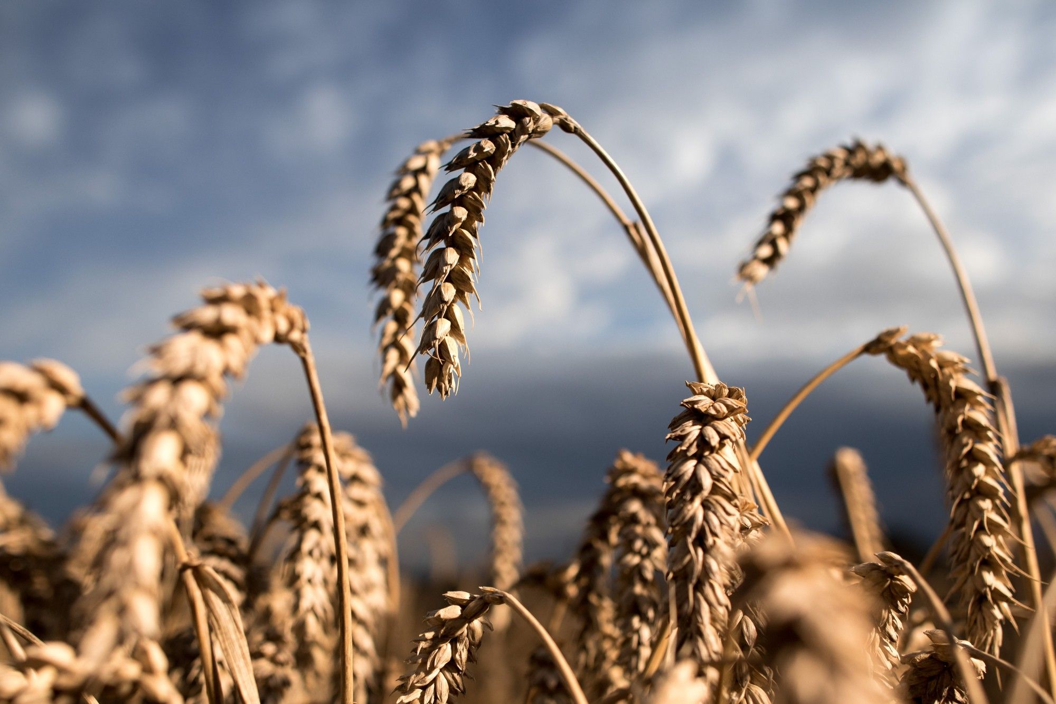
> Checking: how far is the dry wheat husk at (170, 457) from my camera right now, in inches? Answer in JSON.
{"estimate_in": 7.0}
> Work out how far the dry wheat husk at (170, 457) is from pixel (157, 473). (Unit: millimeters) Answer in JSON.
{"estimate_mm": 4}
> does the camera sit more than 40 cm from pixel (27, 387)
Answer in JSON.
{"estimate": false}
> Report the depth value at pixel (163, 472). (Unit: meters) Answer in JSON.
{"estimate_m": 0.178}
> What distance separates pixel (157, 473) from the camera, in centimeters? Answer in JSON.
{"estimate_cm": 17.6}
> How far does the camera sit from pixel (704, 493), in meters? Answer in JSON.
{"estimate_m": 0.231}
